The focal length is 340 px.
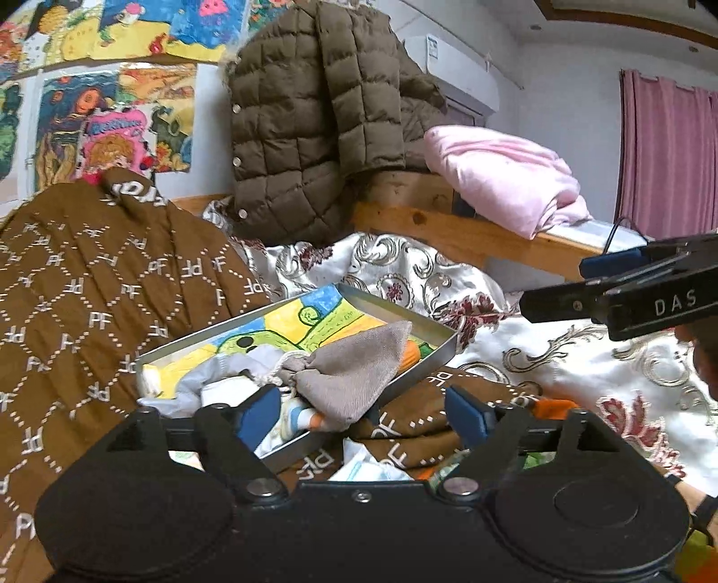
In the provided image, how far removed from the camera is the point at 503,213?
46.2cm

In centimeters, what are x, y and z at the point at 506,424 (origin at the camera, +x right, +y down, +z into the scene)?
(4.0, 3.2, 8.5)

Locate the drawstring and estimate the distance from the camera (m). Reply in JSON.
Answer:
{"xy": [273, 373], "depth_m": 0.313}

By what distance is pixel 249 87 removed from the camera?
2.053 feet

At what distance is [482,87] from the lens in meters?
1.519

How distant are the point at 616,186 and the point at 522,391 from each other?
2654mm

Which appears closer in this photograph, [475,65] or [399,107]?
[399,107]

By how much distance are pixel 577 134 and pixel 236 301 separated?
281.2 centimetres

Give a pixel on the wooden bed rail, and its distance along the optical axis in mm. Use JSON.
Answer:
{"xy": [453, 226], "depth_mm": 546}

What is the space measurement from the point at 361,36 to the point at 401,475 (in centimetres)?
77.1

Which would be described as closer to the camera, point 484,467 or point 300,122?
point 484,467

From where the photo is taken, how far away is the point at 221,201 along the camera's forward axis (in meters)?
0.871

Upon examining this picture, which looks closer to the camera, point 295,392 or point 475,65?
point 295,392

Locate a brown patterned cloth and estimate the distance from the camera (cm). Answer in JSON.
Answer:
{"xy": [90, 287], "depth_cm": 35.6}

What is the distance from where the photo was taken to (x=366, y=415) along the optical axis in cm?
30.9

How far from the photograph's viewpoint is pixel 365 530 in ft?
0.162

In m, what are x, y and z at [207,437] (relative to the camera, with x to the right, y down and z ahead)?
(-0.040, 0.033, 0.075)

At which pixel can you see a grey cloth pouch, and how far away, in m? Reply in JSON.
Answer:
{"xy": [354, 372], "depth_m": 0.291}

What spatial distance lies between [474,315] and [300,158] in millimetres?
505

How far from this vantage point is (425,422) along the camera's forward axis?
290 millimetres

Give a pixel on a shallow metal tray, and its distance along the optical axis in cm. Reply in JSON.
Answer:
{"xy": [430, 326], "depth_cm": 42.8}

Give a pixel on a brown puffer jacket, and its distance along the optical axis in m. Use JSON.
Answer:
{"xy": [313, 125], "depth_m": 0.648}

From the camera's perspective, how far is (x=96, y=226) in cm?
41.6
